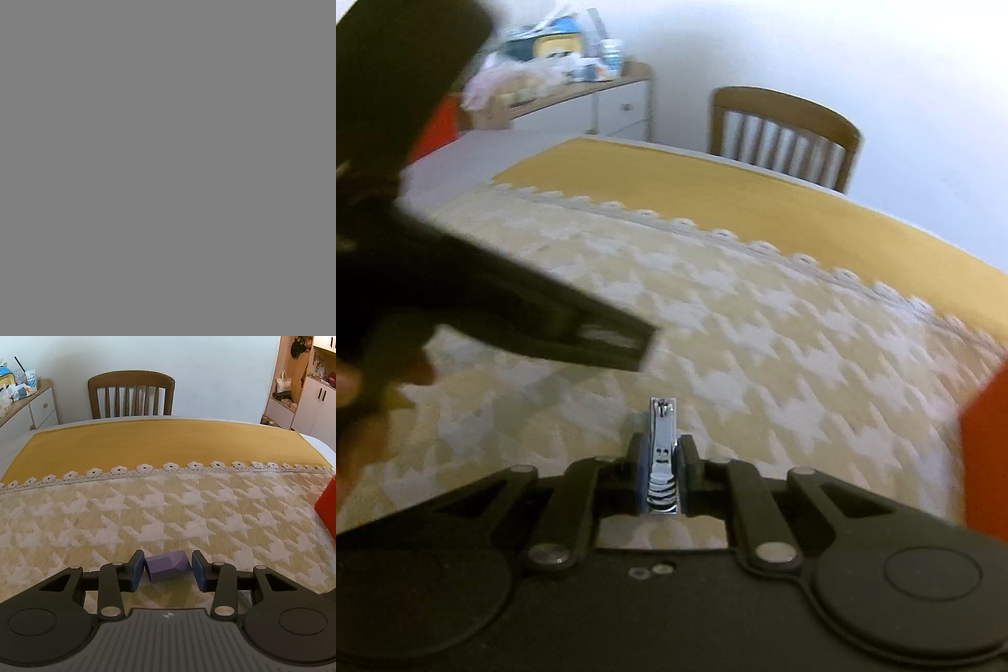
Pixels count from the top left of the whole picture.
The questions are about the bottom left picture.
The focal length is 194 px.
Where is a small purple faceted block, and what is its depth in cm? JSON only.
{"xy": [167, 565], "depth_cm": 13.4}
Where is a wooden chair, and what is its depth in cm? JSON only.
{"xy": [132, 378], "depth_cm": 75.5}
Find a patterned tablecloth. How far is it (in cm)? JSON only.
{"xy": [144, 512], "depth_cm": 20.5}
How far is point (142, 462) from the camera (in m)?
0.26
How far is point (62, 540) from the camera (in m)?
0.17
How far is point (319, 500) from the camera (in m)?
0.22
